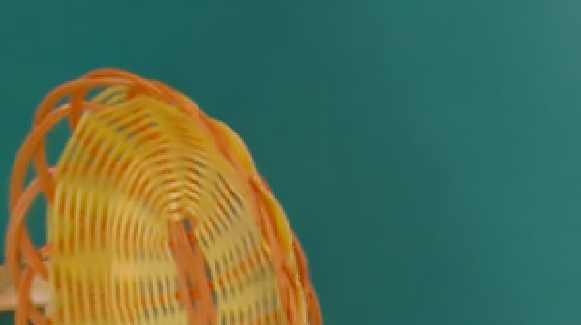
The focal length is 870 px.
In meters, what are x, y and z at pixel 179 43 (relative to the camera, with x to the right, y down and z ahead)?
(-0.069, -0.074, 0.544)

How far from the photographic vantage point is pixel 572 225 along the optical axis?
62.8 cm

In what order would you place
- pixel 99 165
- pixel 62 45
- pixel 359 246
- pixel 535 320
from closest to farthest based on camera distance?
pixel 99 165
pixel 62 45
pixel 359 246
pixel 535 320

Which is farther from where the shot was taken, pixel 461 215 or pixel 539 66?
pixel 539 66

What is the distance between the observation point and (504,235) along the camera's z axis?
60.2cm

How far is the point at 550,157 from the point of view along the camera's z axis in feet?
2.097

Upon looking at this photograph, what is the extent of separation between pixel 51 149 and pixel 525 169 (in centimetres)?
33.2

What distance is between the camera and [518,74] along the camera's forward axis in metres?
0.650

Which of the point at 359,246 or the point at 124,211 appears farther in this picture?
the point at 359,246

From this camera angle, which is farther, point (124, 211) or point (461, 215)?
point (461, 215)

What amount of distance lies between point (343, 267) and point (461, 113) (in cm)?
15.3

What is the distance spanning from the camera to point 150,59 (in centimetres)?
53.3

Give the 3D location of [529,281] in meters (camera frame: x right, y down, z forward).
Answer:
(0.164, 0.082, 0.598)

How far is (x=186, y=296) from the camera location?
0.273m

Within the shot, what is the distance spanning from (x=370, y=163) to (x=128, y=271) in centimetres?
32.1

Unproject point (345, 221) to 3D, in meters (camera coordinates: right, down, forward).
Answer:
(0.035, 0.038, 0.554)

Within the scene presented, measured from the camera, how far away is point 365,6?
24.07 inches

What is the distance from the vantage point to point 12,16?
506 mm

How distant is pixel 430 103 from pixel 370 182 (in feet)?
0.265

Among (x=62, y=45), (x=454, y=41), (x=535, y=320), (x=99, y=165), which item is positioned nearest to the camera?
(x=99, y=165)

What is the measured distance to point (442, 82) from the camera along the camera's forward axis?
2.030 ft

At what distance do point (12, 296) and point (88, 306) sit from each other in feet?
0.642

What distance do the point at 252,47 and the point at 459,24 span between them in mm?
169
